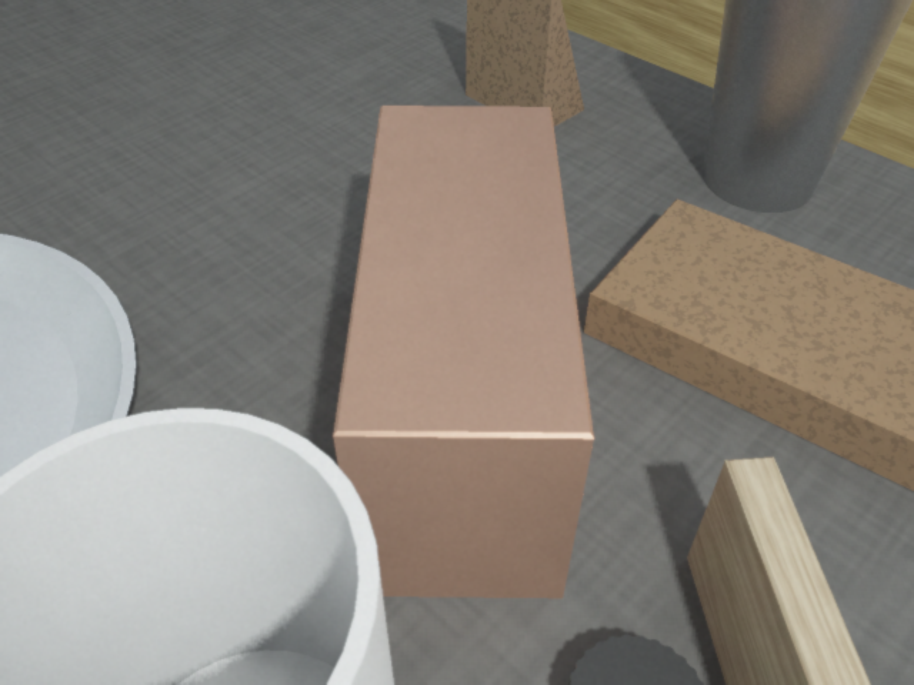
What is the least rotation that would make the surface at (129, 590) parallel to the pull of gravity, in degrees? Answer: 0 degrees
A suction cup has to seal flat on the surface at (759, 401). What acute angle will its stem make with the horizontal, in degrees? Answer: 0 degrees
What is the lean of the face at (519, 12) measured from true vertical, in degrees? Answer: 0 degrees
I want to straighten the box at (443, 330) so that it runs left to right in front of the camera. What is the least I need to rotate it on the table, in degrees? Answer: 89 degrees
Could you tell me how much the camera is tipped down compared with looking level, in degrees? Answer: 46 degrees
